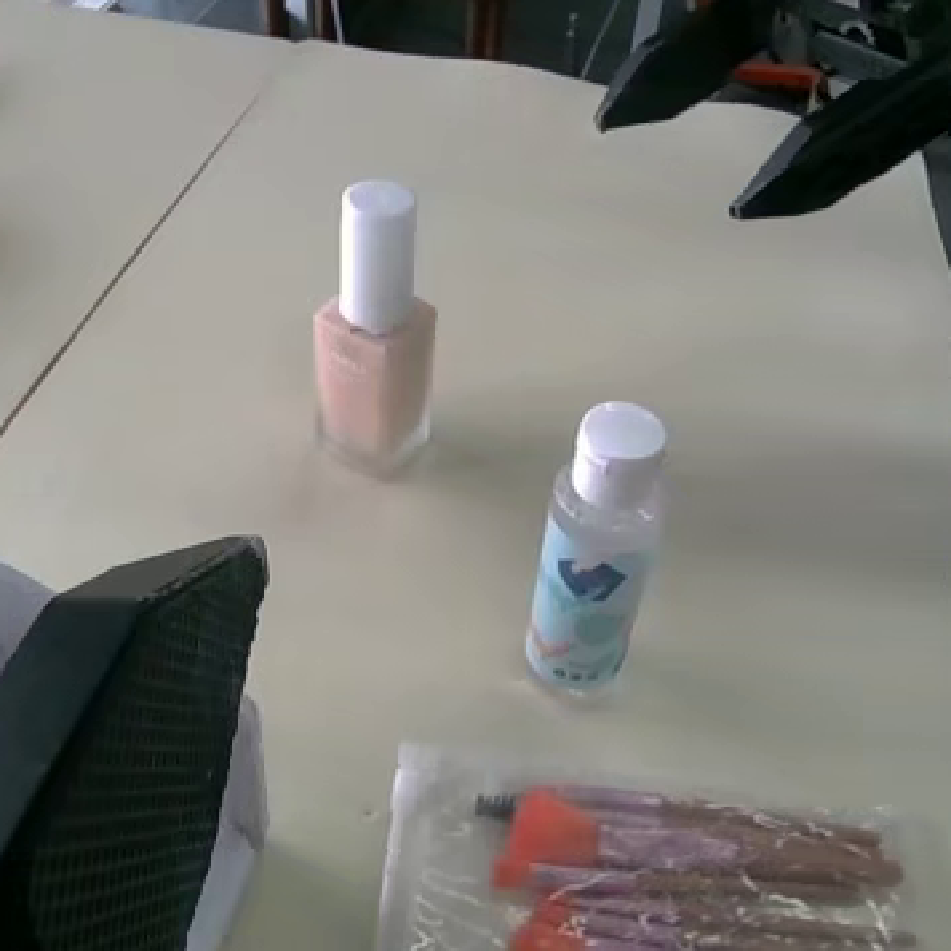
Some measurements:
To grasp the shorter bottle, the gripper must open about 33 mm.
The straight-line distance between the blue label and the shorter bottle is 21 mm.
